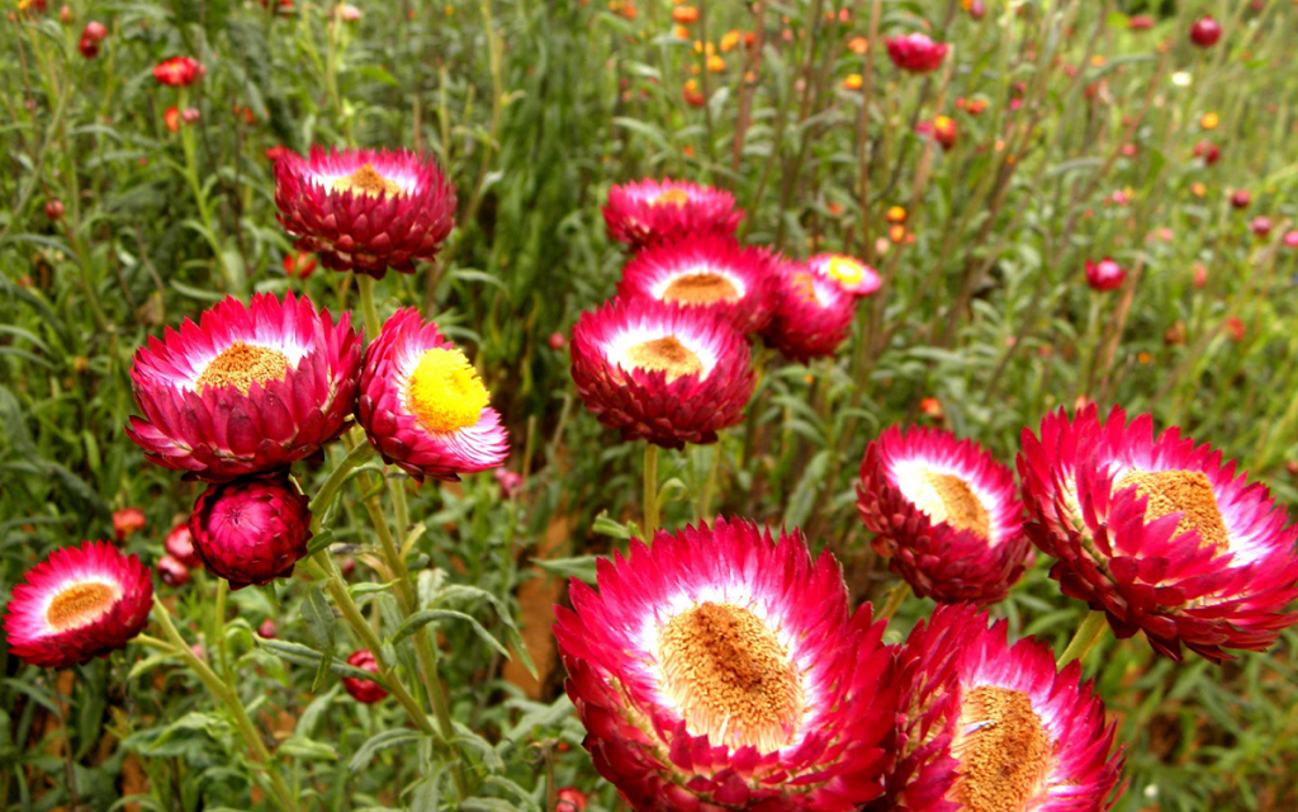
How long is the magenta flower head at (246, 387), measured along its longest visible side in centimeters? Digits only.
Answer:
4.6
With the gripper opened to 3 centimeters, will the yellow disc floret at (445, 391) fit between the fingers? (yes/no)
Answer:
yes
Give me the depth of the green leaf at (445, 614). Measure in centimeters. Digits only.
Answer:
21.0
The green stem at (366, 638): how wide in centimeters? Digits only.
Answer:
0.4
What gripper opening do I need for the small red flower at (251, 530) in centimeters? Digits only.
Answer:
2.2
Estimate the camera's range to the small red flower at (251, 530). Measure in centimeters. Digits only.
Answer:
17.4
